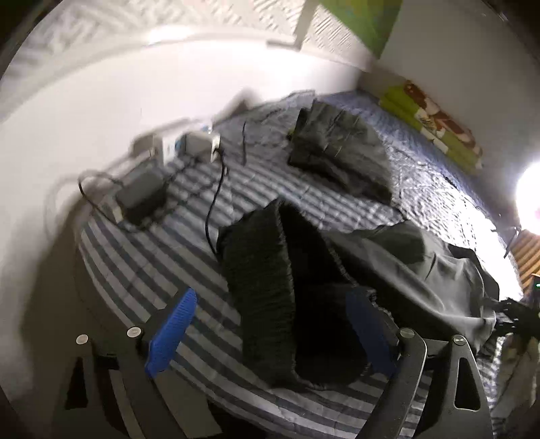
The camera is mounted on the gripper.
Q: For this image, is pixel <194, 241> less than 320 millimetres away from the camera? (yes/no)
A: yes
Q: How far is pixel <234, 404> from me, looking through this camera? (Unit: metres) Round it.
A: Maybe 0.15 metres.
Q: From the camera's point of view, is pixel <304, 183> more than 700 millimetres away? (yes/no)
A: no
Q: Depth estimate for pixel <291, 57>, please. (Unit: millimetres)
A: Around 480 millimetres.
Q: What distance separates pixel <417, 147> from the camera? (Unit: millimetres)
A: Around 784 millimetres.
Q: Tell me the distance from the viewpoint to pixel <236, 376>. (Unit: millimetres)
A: I'd say 166 millimetres.
